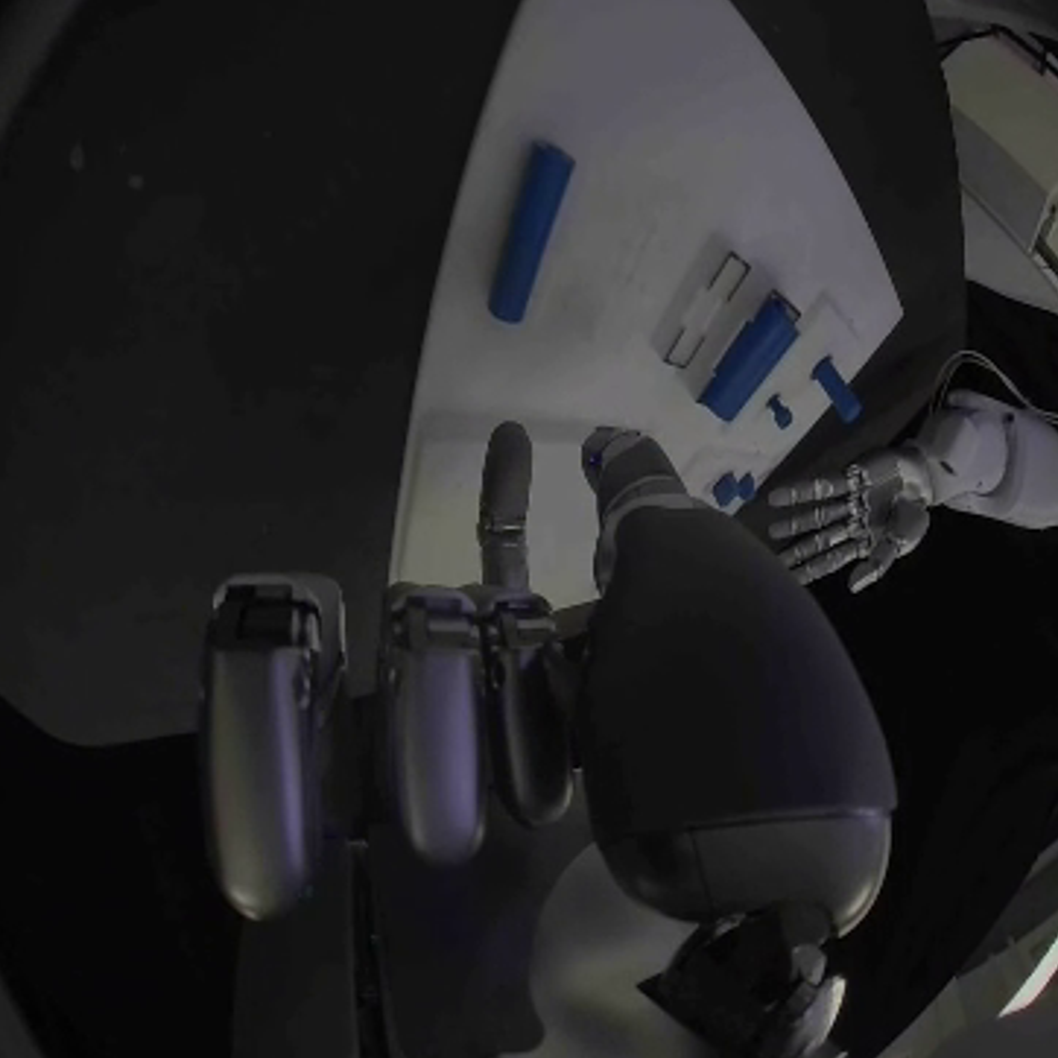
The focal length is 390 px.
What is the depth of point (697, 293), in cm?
17.9
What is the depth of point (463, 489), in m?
0.22
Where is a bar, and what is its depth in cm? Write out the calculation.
Pixel: (530, 235)
Edges: (503, 318), (554, 147)
Span in the image = √((554 - 503)² + (318 - 147)²) = 178 px
Physical span ≈ 5.2 cm
Distance from the camera = focal length · physical span / span in the image = 390 · 5.2 / 178 = 11.4 cm
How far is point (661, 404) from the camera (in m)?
0.23
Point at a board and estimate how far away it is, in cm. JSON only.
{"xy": [638, 109], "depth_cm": 10.6}
